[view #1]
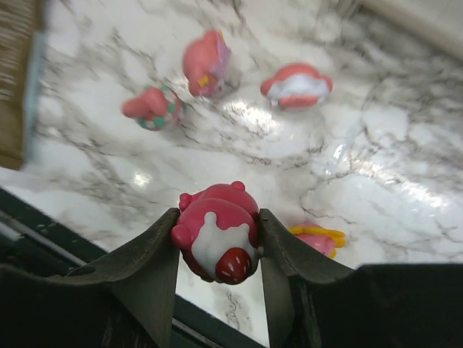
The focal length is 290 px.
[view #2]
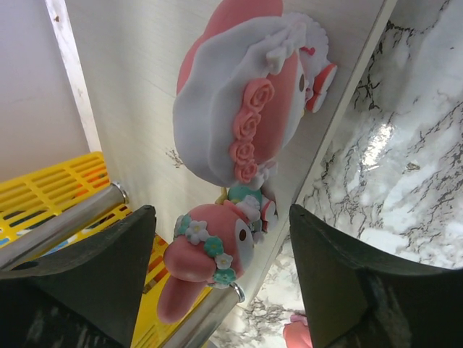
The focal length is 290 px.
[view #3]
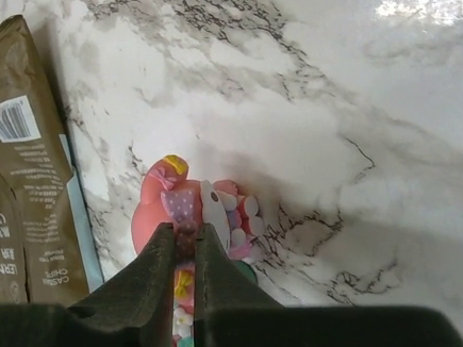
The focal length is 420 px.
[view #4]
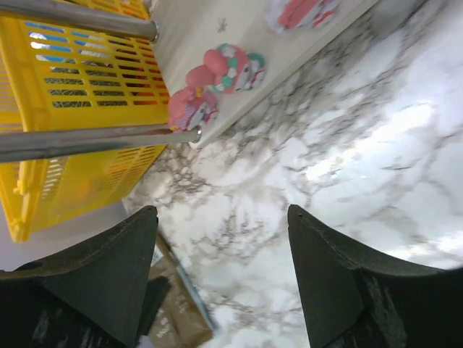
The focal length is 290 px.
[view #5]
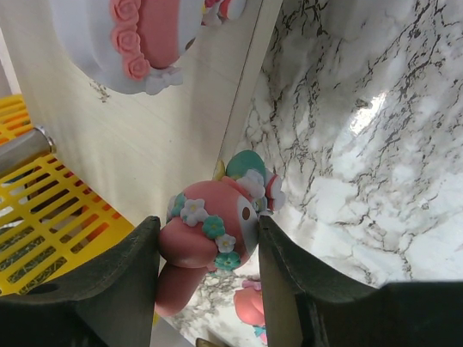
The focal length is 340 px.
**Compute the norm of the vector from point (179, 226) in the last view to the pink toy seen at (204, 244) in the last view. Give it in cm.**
1.2 cm

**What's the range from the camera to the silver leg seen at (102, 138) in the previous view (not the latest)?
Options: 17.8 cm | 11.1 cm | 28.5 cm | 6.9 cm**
28.5 cm

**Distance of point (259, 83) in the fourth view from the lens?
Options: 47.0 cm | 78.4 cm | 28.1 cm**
28.1 cm

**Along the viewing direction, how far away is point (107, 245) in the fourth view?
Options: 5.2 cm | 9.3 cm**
9.3 cm

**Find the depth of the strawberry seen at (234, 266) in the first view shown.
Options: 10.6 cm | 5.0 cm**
10.6 cm

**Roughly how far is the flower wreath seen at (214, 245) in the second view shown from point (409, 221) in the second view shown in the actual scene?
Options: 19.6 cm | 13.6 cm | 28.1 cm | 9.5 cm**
13.6 cm

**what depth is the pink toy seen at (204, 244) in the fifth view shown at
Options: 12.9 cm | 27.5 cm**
12.9 cm

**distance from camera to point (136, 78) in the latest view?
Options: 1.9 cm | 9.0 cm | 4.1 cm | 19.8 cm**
9.0 cm

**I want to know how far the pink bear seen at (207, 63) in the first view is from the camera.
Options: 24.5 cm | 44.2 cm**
24.5 cm

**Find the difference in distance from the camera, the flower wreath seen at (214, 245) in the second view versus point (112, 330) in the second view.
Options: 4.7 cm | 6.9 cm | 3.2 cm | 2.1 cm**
3.2 cm

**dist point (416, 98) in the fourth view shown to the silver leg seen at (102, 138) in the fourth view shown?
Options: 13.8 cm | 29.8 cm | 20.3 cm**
29.8 cm

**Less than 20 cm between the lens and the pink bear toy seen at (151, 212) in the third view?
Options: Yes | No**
Yes

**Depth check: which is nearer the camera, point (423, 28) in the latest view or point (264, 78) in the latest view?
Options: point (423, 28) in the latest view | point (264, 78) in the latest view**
point (423, 28) in the latest view

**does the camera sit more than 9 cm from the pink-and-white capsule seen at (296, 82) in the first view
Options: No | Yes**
Yes

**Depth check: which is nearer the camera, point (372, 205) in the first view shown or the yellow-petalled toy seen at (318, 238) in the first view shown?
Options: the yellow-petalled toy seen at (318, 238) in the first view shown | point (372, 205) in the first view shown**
the yellow-petalled toy seen at (318, 238) in the first view shown

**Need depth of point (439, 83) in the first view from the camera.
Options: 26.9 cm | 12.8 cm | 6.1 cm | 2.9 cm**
26.9 cm

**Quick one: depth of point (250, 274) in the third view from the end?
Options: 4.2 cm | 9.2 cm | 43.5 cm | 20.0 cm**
20.0 cm

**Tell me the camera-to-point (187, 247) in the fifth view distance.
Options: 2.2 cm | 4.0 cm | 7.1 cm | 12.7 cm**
12.7 cm

